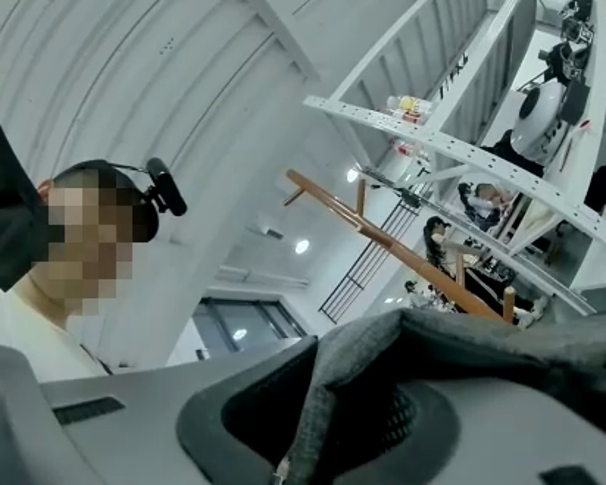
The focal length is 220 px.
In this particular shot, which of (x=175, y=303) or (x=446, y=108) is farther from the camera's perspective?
(x=175, y=303)

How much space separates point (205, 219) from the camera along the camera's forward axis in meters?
1.96

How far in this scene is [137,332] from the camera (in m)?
2.06

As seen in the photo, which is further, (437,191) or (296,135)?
(296,135)

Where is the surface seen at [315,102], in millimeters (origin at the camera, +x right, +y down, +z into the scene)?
(45, -604, 847)

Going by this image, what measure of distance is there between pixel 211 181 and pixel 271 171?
58.3 centimetres

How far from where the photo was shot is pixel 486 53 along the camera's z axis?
17.52 inches

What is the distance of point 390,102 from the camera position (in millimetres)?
660

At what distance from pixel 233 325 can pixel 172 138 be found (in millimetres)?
4562

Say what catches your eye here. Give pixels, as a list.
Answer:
- rack (371, 225)

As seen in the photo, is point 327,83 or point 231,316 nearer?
point 327,83

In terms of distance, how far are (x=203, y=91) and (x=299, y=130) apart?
0.96 meters

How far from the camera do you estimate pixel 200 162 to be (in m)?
1.65

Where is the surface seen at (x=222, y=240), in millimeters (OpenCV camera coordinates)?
(-780, -15, 2122)

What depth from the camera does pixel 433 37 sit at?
840 millimetres

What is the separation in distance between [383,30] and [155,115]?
2.49 m

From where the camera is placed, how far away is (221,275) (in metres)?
5.14

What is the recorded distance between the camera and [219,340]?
4439 millimetres
